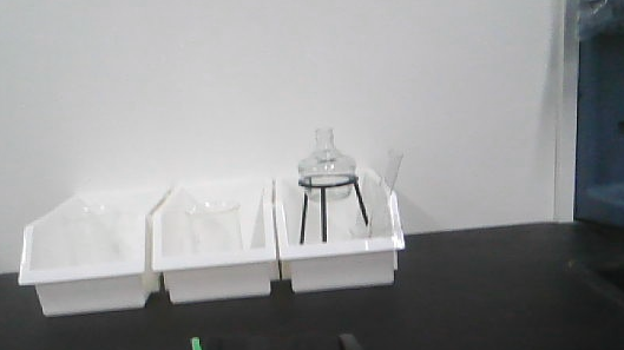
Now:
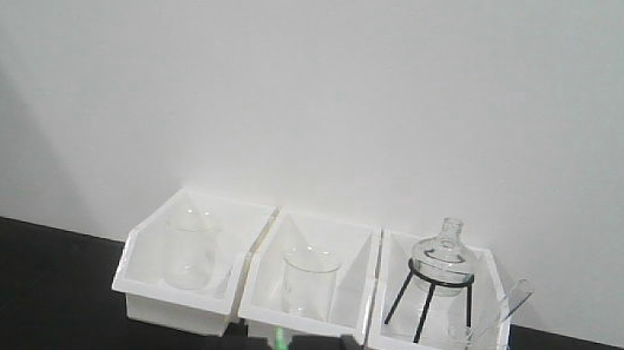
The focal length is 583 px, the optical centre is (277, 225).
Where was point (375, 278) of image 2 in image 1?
[272, 202]
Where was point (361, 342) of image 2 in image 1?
[274, 255]
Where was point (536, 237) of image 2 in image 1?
[405, 144]
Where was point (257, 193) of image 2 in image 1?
[148, 179]
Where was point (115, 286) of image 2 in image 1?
[21, 281]
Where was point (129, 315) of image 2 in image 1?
[46, 312]
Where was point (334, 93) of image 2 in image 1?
[191, 63]
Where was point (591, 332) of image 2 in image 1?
[480, 217]
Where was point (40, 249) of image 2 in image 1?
out of view
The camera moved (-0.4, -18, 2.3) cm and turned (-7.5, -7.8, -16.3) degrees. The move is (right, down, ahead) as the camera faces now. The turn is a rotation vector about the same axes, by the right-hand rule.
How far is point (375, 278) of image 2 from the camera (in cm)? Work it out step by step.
Match in image 1: (272, 202)
Lens distortion: small
Corrected for the turn = (272, 202) rotated by (7.5, 7.8, 16.3) degrees = (369, 136)
Shift in y = 136 - 278 = -142 px
Pixels from centre = 136 - 225 = -89 px
Depth = (focal length × move down - pixels from centre × move ahead) / shift = (583 × (-18) - (-89) × 2.3) / (-142) = (-10494 - (-204.7)) / (-142) = -10289.3 / (-142) = 72.5 cm
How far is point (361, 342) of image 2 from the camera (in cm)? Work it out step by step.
Match in image 1: (274, 255)
Lens distortion: small
Corrected for the turn = (274, 255) rotated by (7.5, 7.8, 16.3) degrees = (355, 189)
Shift in y = 189 - 342 = -153 px
Pixels from centre = 189 - 225 = -36 px
Depth = (focal length × move down - pixels from centre × move ahead) / shift = (583 × (-18) - (-36) × 2.3) / (-153) = (-10494 - (-82.8)) / (-153) = -10411.2 / (-153) = 68.0 cm
